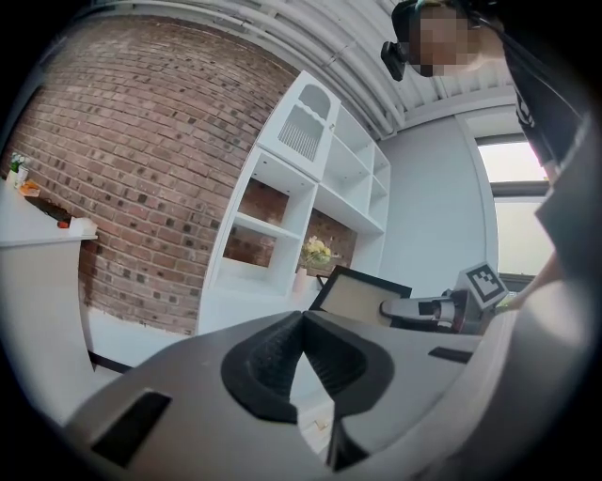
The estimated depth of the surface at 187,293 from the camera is 55 cm.
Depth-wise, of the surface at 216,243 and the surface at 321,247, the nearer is the surface at 216,243.
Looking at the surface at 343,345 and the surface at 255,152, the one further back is the surface at 255,152.
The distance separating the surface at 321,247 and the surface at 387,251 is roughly 79 cm.
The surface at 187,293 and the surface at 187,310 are 9 cm apart.
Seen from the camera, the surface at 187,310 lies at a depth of 55 cm.
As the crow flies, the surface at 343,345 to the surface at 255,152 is 53 cm.
